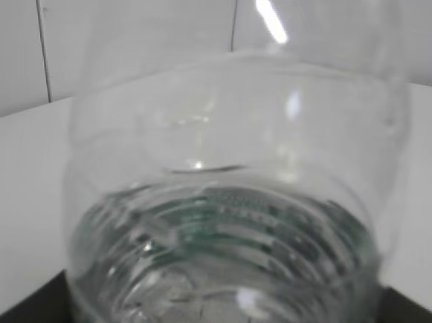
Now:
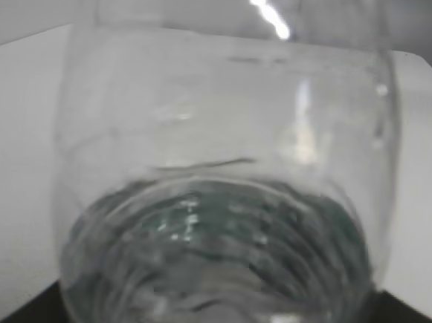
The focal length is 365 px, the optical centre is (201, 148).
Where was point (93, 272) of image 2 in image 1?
on the gripper
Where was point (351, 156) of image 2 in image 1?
out of view
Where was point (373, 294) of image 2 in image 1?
on the gripper
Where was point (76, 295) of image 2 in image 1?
on the gripper
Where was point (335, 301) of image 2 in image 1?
on the gripper
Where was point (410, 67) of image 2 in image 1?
out of view
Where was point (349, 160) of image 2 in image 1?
out of view
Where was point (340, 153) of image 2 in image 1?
out of view
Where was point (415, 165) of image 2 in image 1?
out of view
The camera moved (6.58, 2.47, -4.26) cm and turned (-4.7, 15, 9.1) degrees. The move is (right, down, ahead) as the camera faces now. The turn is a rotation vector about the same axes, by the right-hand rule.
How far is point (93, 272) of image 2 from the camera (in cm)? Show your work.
In image 1: it moves with the camera, so can't triangulate
Depth by eye ≈ 9.1 cm
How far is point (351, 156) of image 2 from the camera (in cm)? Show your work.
In image 1: out of view, so can't triangulate
Depth by eye ≈ 32.2 cm
